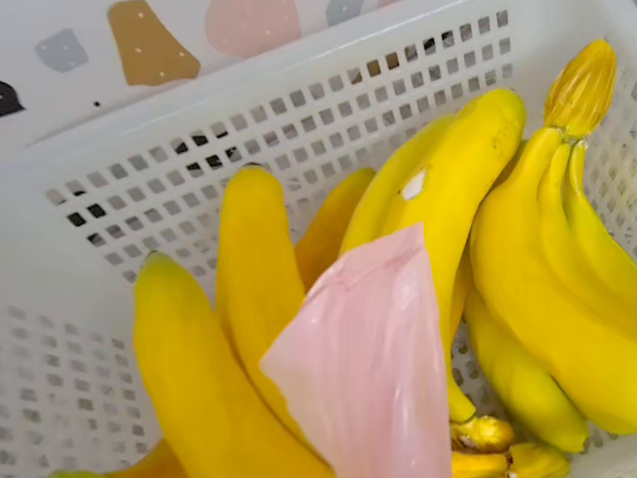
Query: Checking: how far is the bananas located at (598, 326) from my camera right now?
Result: From the viewpoint of this photo, the bananas located at (598, 326) is 19.1cm away.
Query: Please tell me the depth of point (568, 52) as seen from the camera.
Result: The distance from the camera to point (568, 52) comes out to 29.4cm.
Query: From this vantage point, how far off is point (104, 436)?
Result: From the look of it, point (104, 436) is 32.0cm from the camera.
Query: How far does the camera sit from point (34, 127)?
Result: Point (34, 127) is at a depth of 39.3cm.
